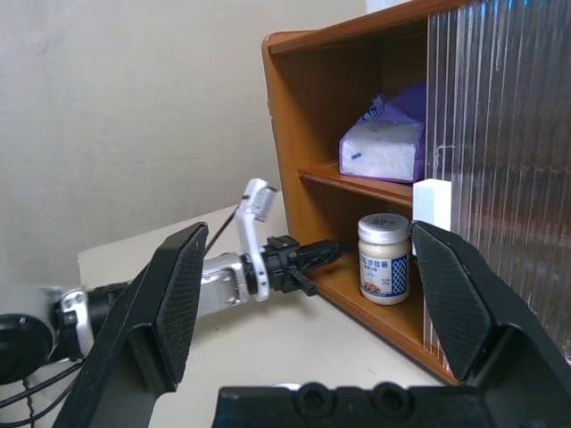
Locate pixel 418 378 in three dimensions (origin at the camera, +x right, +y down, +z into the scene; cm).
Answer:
(11.9, 14.2, 29.9)

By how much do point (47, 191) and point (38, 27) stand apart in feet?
1.188

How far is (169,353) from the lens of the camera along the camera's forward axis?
74 mm

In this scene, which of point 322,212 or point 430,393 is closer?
point 430,393

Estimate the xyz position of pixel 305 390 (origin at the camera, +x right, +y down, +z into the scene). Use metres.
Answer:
(0.004, 0.032, 0.063)

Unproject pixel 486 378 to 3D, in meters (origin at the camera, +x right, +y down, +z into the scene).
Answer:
(0.043, 0.035, 0.073)

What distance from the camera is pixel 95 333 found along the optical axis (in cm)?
29.9

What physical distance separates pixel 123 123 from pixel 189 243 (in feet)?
2.979

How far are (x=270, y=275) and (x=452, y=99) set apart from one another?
0.235 m

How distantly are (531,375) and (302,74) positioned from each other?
14.09 inches

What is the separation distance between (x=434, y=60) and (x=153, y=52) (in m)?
0.840

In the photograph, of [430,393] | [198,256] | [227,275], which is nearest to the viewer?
[430,393]

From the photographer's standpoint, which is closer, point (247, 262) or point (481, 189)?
point (481, 189)

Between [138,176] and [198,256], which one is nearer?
[198,256]

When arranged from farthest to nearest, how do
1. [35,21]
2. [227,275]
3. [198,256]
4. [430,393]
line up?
[35,21] > [227,275] > [198,256] > [430,393]

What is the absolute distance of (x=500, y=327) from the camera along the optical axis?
0.220 feet

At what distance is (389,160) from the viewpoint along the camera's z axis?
0.311m

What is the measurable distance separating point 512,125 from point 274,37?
24.2cm

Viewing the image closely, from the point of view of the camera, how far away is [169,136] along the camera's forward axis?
954 millimetres

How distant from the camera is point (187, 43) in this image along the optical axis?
0.914 meters

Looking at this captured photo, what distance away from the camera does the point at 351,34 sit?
0.268 meters

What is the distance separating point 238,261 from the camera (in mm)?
360

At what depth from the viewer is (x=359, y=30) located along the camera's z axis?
0.841 feet
